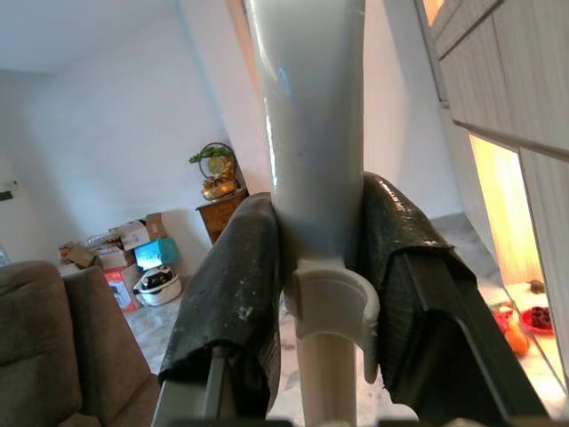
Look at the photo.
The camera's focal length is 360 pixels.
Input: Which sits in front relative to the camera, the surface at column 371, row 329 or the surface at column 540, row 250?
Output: the surface at column 371, row 329
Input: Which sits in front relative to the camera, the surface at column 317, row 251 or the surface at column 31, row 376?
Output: the surface at column 317, row 251
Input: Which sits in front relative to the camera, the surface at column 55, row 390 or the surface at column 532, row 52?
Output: the surface at column 532, row 52
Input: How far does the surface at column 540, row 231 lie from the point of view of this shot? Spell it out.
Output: ninety-nine centimetres
